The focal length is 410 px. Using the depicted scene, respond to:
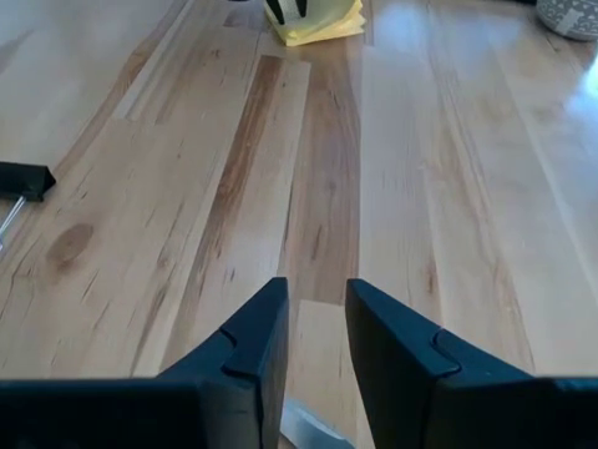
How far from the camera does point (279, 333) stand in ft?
0.252

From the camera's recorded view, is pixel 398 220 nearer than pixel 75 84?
Yes

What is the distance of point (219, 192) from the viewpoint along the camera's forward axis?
24.3 cm

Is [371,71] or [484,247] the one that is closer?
[484,247]

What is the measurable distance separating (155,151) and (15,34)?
0.624 feet

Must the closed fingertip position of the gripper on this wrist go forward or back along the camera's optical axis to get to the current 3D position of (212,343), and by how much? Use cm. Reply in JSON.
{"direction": "back", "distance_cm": 4.2}

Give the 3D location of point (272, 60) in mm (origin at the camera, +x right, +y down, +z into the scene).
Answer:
(-23, -140, 346)

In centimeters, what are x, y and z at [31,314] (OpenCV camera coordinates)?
(-12.3, 4.2, 18.1)

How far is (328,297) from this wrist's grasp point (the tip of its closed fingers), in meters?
0.101

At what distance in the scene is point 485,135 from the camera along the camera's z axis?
31.5 centimetres

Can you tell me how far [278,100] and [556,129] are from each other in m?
0.226

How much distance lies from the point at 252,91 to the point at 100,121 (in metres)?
0.113

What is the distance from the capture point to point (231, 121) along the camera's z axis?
287 millimetres

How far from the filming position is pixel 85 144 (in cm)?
25.5

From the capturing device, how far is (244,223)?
0.231m

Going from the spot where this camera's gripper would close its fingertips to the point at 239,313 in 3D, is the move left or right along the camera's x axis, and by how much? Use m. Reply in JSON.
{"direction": "left", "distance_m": 0.019}

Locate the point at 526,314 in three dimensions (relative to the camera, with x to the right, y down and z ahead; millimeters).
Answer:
(120, 48, 217)

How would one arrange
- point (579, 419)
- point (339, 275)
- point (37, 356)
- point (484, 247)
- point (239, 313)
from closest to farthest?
point (579, 419) → point (239, 313) → point (37, 356) → point (339, 275) → point (484, 247)

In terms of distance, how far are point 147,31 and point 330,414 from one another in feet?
1.124

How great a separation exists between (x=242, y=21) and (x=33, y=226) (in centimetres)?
27.4

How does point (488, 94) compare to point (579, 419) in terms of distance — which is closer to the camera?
point (579, 419)

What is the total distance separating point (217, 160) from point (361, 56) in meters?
0.189

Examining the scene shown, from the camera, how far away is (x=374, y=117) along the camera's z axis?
31.1cm

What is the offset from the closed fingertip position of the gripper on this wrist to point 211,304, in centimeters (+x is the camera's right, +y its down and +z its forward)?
(-5.0, 2.0, 8.7)

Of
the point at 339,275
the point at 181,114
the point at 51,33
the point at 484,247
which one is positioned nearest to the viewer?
the point at 339,275

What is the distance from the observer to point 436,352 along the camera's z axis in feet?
0.218

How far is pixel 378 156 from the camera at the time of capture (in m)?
0.283
